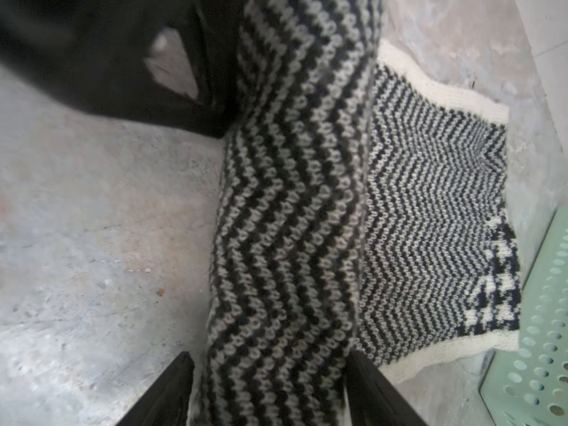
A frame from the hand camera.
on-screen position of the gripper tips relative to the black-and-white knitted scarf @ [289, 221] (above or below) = below
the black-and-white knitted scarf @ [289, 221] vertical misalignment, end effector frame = 5 cm up
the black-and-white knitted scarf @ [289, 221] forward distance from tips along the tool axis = 2 cm
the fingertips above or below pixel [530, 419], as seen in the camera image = above
